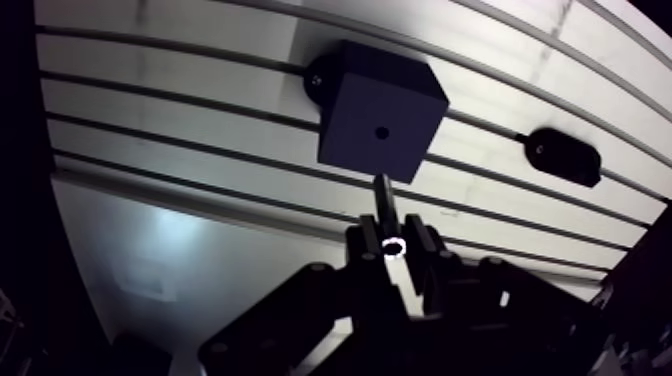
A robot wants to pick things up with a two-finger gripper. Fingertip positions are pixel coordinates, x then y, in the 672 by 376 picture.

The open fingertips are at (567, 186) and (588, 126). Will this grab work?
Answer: Yes

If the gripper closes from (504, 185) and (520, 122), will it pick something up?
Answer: No

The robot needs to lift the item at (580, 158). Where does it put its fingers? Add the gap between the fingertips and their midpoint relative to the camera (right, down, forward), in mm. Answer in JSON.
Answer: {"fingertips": [[555, 183], [580, 126]], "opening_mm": 73, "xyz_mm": [252, -36, 333]}

